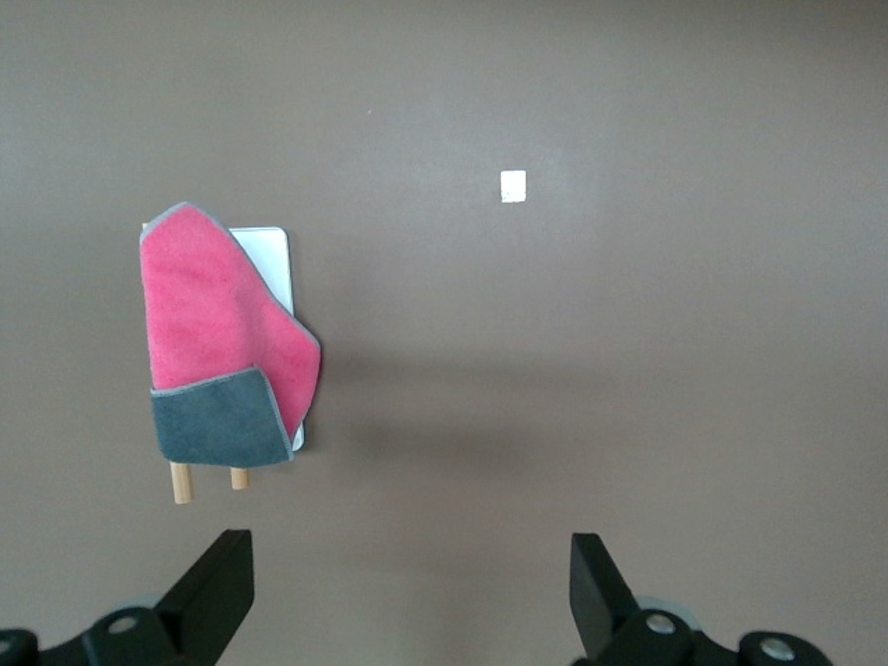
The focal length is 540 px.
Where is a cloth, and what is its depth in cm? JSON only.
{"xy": [215, 311], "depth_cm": 46.2}
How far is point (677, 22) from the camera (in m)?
0.515
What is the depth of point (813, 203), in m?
0.536
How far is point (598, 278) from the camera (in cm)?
55.5
